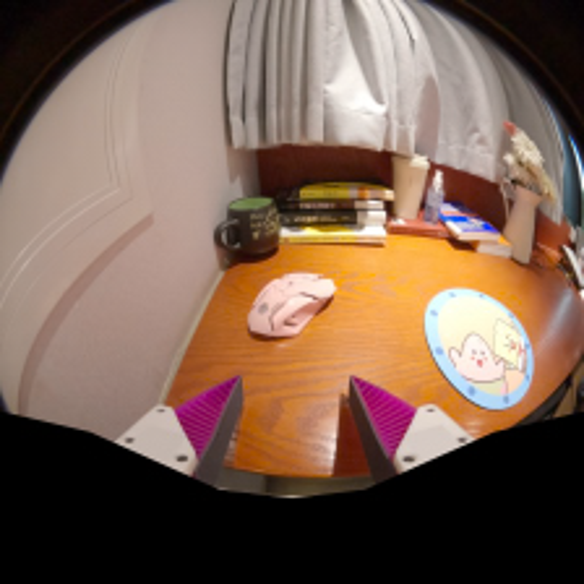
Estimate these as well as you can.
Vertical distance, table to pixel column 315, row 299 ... 2.9 centimetres.
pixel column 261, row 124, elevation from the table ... 24.1 centimetres.
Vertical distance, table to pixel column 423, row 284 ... 0.0 centimetres.
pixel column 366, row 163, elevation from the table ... 13.6 centimetres.
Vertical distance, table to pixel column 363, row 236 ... 2.2 centimetres.
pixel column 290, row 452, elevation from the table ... 0.0 centimetres.
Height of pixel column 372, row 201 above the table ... 7.4 centimetres.
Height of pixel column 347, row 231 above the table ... 2.5 centimetres.
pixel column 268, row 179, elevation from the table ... 9.1 centimetres.
